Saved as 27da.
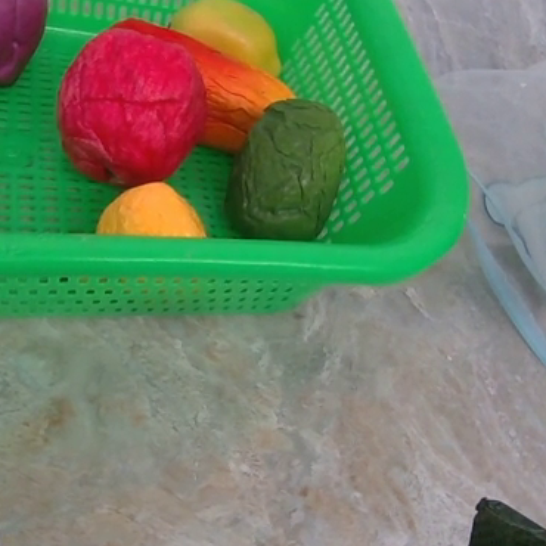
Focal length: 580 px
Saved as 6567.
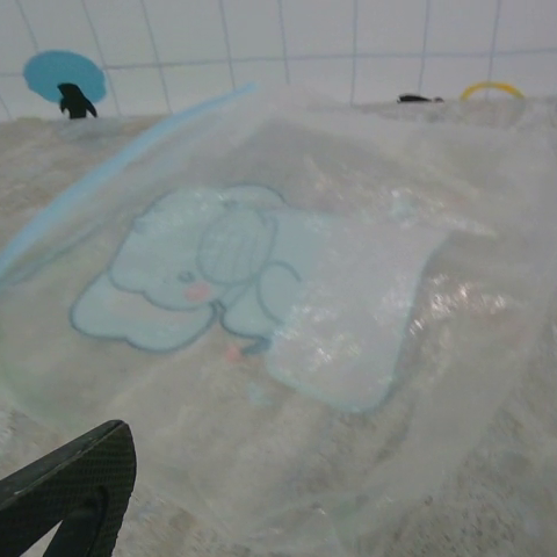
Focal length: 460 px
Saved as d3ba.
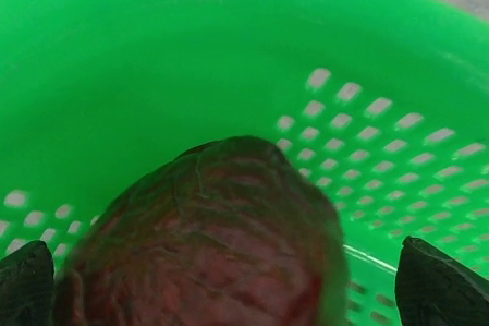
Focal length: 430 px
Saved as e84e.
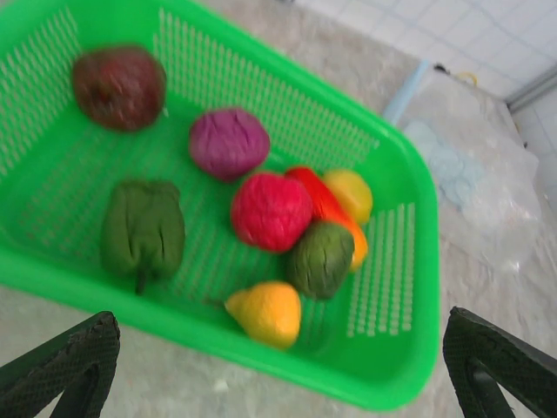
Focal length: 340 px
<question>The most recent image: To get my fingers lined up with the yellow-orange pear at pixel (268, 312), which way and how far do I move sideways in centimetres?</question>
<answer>0.9 left</answer>
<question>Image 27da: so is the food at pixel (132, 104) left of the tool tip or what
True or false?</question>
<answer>true</answer>
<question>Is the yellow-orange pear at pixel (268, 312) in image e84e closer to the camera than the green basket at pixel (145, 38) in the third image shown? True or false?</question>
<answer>false</answer>
